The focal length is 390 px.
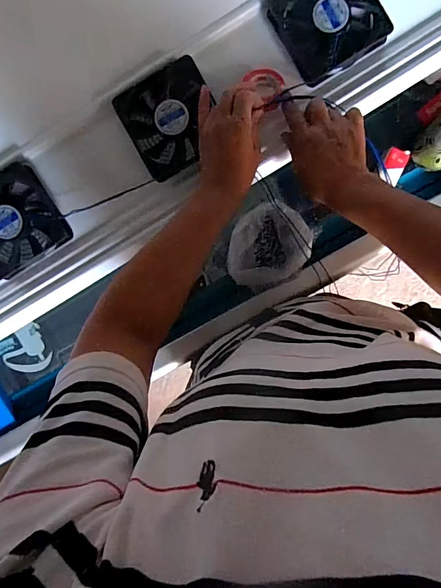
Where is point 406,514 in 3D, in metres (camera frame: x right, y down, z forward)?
(0.085, 0.100, 0.183)

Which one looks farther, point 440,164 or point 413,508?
point 440,164

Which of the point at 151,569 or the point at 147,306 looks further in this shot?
the point at 147,306

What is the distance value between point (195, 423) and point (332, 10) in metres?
0.512

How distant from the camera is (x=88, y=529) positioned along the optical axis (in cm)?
19.9

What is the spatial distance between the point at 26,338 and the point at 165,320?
32.0 centimetres

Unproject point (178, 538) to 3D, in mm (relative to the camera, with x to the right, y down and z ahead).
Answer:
(-20, 115, 191)

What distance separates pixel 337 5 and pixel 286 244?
304 millimetres

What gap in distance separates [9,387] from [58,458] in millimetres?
448

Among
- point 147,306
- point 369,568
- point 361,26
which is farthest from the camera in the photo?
point 361,26

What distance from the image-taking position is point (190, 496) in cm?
21.0

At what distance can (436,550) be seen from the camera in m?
0.167

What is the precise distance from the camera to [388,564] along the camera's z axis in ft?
0.552

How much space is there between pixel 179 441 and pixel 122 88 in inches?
17.91

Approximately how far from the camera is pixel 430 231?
365mm

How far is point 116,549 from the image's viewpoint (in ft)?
0.611

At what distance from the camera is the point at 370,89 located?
50.4cm

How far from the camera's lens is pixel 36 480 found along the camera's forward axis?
0.232 meters

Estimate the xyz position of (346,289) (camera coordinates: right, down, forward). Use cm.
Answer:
(44.5, -1.9, 137.3)

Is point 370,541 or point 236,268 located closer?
point 370,541

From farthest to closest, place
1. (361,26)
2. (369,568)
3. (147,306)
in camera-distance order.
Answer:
(361,26) > (147,306) > (369,568)

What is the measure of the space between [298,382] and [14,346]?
0.506 meters

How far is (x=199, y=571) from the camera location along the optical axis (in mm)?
177
